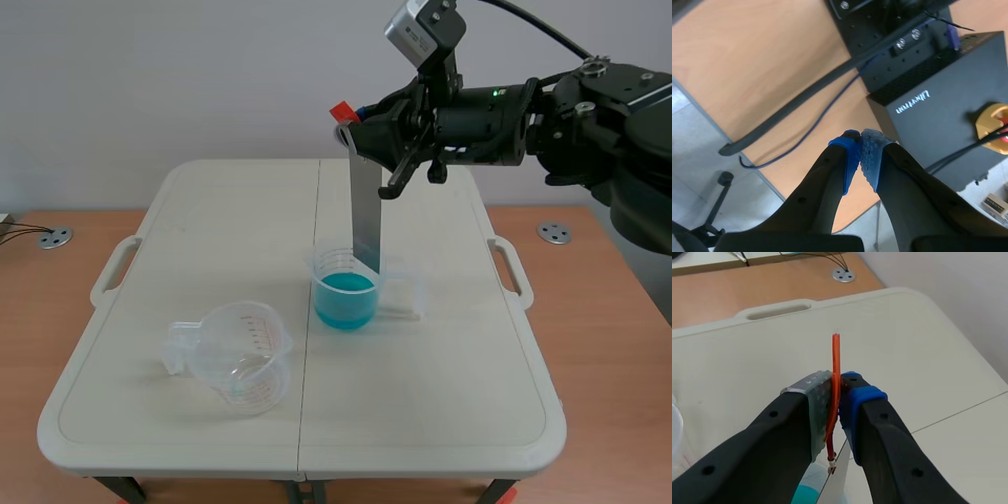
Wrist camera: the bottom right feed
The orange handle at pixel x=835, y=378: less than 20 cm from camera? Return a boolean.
True
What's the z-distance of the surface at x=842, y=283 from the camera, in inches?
Around 34.1 in.
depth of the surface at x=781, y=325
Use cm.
Around 44.0 cm.
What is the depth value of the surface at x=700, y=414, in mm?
Around 350 mm.
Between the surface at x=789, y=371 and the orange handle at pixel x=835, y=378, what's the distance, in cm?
Around 28.0 cm.
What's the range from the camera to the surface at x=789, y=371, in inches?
Around 15.6 in.
